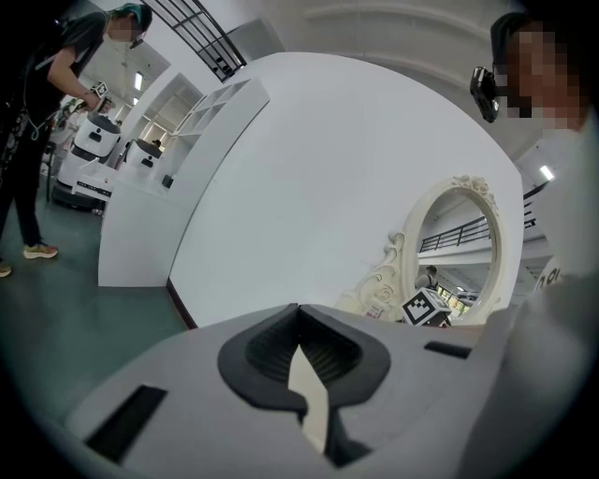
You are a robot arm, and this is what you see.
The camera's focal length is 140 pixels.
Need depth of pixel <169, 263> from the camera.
36.3 inches.
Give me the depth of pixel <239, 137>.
37.7 inches.
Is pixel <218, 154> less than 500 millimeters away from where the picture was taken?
No.
